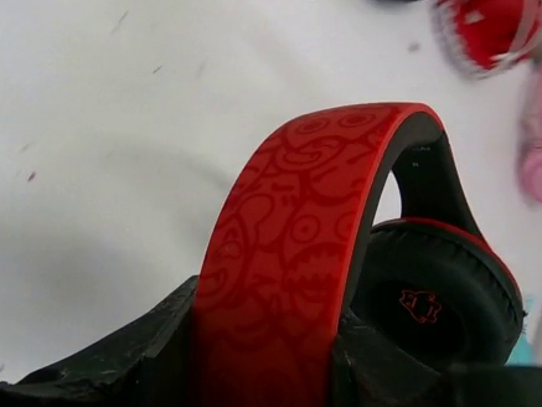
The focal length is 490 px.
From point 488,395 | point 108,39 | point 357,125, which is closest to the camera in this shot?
point 488,395

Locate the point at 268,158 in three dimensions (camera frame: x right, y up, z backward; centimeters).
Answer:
(-0.1, 1.2, -12.8)

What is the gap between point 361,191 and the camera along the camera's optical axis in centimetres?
10.6

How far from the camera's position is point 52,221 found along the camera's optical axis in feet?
1.01

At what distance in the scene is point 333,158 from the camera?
0.386 feet

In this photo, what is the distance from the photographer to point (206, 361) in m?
0.10

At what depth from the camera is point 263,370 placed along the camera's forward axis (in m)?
0.10

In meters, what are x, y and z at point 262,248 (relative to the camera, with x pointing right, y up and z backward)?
(-0.002, -0.010, -0.107)

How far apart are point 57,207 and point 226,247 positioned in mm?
232

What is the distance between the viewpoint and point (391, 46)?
0.50 m

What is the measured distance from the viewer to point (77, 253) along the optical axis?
1.045 feet

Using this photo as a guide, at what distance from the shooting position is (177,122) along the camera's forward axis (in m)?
0.36

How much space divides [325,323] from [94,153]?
0.27 m

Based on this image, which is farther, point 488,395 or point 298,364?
point 298,364

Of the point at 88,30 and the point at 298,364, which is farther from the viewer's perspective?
the point at 88,30

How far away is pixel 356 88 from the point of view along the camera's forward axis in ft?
1.55

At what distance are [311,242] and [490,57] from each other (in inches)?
20.64

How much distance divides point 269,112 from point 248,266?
1.031 ft

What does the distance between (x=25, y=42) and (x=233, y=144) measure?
157 mm

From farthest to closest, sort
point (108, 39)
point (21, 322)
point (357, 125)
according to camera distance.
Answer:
point (108, 39) → point (21, 322) → point (357, 125)

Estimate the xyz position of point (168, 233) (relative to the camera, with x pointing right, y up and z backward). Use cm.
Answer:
(-7.5, -2.3, -35.8)

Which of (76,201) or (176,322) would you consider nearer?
(176,322)

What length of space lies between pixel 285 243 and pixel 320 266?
0.01 metres
